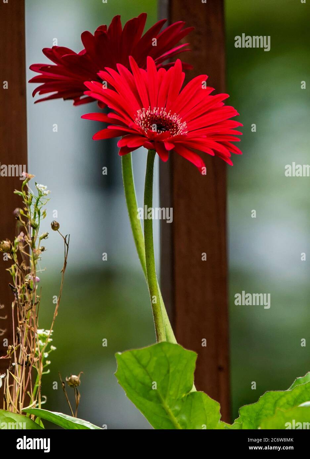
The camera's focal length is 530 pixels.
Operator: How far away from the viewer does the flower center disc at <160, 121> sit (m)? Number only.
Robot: 0.277
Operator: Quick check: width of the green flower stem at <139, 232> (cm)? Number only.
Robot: 0.5
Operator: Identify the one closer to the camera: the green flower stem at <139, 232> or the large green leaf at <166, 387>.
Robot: large green leaf
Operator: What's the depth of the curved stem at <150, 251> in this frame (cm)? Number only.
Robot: 27.2
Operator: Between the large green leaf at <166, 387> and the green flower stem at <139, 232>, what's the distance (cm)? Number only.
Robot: 8.5
